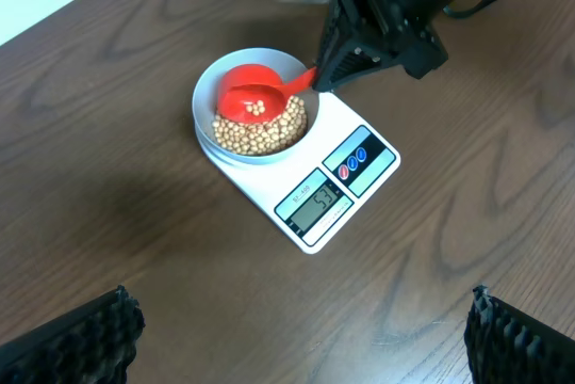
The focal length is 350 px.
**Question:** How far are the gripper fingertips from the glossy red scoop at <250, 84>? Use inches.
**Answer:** ~10 in.

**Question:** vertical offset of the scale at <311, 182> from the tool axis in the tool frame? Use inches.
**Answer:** 3 in down.

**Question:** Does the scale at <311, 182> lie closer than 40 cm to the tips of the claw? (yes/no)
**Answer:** Yes.

